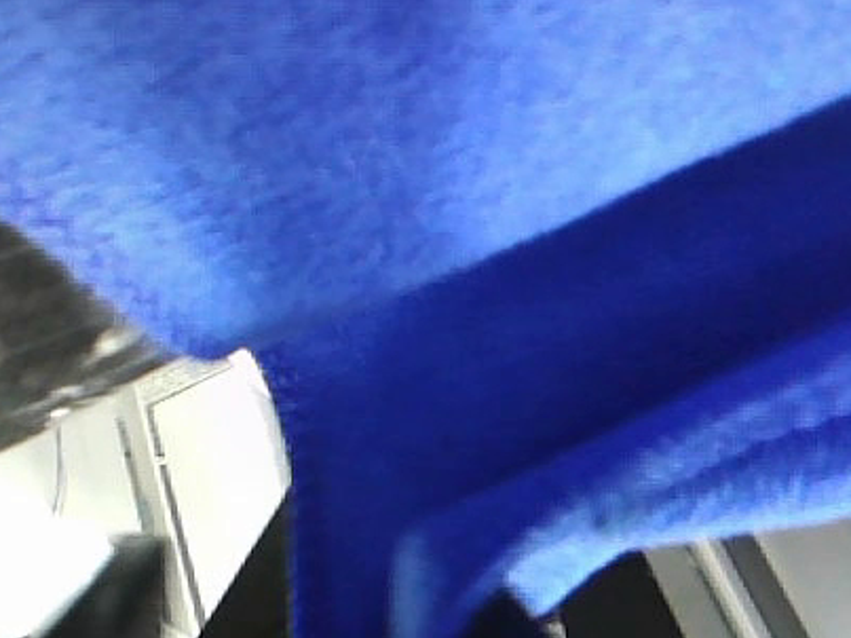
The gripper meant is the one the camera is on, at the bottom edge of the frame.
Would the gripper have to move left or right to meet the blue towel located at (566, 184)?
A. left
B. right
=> B
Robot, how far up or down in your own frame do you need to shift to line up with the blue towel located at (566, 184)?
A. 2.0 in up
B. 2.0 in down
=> A
